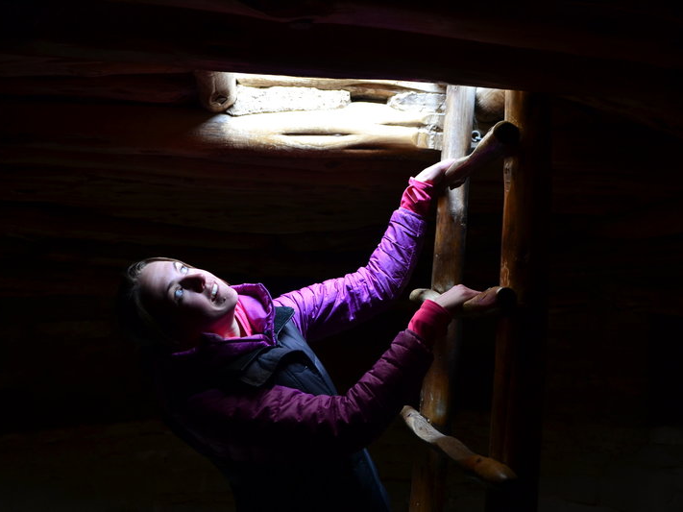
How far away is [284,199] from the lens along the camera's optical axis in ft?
8.52

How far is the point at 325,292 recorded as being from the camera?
1.95 m

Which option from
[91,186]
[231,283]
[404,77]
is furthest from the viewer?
[231,283]

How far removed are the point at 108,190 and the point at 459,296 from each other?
5.14 feet

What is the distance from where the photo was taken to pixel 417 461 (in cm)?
202

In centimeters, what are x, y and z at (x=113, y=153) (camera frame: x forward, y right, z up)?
(211, -82, 37)

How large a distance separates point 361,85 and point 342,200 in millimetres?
596

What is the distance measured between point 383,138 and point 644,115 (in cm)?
89

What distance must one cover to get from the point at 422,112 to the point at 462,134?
232mm

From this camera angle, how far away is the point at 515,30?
1.12 metres

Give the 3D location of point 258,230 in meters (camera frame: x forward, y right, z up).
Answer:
(2.94, -0.41, 0.13)

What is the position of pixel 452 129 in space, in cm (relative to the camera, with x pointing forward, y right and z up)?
(203, 39, 44)

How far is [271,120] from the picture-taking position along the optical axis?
211 cm

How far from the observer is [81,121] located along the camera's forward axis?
2.01 meters

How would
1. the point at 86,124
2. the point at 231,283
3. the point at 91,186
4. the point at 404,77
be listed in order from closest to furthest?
the point at 404,77
the point at 86,124
the point at 91,186
the point at 231,283

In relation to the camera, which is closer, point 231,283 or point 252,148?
point 252,148

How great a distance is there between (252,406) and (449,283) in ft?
2.91

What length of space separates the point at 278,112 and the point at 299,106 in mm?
83

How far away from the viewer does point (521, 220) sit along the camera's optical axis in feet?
5.32

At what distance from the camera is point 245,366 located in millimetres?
1436

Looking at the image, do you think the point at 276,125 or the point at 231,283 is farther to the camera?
the point at 231,283

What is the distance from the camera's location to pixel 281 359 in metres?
1.49

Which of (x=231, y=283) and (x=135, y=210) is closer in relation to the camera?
(x=135, y=210)
